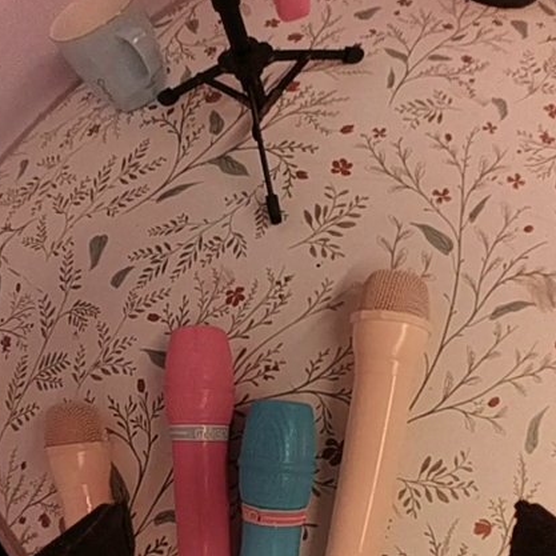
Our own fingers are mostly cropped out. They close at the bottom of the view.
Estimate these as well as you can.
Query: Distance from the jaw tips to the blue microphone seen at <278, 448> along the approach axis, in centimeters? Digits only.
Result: 11.7
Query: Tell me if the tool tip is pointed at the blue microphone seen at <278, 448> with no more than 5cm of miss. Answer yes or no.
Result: No
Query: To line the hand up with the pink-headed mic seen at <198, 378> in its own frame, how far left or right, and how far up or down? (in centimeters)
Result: 7.0 left, 6.0 down
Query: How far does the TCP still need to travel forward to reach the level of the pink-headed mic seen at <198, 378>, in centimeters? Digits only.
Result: 15.0
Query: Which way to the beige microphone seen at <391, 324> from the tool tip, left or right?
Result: right
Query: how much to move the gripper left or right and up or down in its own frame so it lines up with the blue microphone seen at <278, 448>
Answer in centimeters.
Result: 2.2 left, 8.3 down
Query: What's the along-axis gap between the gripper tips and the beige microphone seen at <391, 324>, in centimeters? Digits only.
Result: 15.6
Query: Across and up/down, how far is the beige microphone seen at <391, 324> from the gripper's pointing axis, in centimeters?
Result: 4.0 right, 2.8 down
